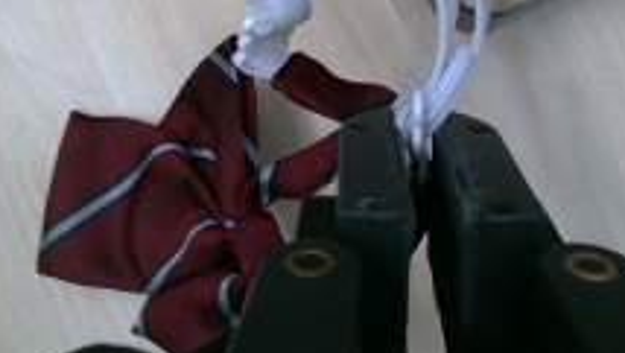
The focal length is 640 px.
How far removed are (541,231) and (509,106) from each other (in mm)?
173

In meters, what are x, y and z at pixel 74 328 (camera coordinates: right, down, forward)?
(-0.087, 0.055, 0.246)

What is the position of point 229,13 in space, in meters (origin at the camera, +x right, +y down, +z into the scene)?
(-0.032, -0.063, 0.241)

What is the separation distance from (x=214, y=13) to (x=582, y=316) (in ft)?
0.673

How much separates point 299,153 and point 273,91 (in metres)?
0.033

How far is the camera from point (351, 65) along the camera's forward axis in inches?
9.39

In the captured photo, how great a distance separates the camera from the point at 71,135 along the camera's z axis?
0.793ft

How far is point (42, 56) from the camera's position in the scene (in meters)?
0.246

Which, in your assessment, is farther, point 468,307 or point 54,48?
point 54,48

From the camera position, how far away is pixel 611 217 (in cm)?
23.4

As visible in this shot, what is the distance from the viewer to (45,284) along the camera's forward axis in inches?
9.71

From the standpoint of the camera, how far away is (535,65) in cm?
23.4

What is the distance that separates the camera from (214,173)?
232 mm

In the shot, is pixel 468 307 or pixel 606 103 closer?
pixel 468 307

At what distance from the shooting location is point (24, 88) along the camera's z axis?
246 millimetres

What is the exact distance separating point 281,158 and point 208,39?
5.4 cm
